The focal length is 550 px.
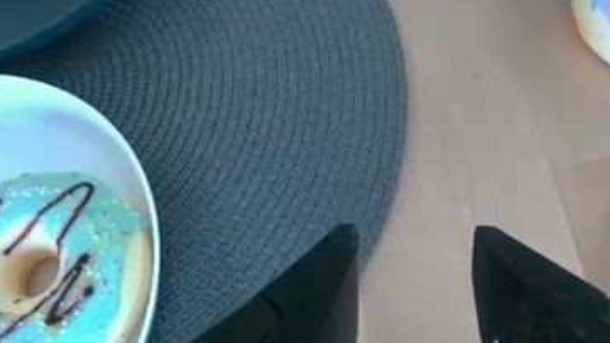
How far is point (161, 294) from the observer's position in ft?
0.781

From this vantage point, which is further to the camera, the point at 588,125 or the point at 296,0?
the point at 296,0

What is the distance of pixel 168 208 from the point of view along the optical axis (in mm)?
254

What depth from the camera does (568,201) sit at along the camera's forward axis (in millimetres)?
230

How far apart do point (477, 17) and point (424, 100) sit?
2.27 inches

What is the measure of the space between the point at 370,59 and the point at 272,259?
0.360ft

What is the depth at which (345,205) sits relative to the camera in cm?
24.3

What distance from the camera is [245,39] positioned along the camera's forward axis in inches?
11.31

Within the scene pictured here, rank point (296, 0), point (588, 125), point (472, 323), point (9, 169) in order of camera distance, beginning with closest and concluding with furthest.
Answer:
point (472, 323), point (588, 125), point (9, 169), point (296, 0)

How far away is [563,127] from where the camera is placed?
0.803 ft

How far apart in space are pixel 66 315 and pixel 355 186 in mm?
123

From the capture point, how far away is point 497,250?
8.9cm

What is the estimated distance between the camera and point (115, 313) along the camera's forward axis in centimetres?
20.7

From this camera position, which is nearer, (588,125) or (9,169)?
(588,125)

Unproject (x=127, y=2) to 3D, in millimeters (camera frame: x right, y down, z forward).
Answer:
(-94, -91, 307)

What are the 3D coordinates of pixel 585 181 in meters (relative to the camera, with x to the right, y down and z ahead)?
(0.126, 0.005, 0.233)

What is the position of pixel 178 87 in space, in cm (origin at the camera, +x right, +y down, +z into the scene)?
(-6.2, -4.2, 28.1)

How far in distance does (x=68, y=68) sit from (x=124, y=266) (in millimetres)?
130

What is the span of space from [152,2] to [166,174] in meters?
0.104

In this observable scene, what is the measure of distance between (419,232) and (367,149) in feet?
0.150

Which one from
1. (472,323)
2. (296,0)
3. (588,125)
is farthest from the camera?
(296,0)

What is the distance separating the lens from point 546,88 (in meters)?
0.254

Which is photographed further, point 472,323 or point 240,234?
point 240,234
